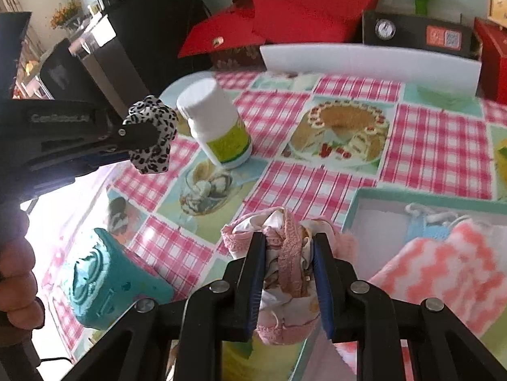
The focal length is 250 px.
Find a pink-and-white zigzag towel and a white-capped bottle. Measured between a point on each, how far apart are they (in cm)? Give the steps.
Pink-and-white zigzag towel: at (458, 271), depth ≈ 10.3 cm
White-capped bottle: at (217, 127), depth ≈ 24.7 cm
Gap in the image plane ≈ 19.2 cm
Depth gap = 24.7 - 10.3 = 14.4 cm
Straight-line distance = √(gap in the image plane² + depth gap²) = √(19.2² + 14.4²) = 24.0 cm
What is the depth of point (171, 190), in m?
0.299
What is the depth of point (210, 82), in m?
0.238
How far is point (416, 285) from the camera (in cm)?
10.9
